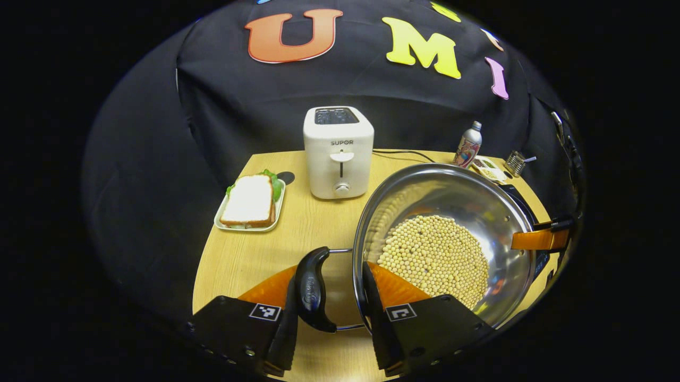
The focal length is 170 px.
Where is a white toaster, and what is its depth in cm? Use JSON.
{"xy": [338, 129], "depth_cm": 24.4}
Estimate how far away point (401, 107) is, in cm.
48.7
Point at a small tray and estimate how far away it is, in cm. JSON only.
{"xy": [220, 226], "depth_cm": 25.4}
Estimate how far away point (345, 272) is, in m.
0.226
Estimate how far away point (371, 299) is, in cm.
8.2
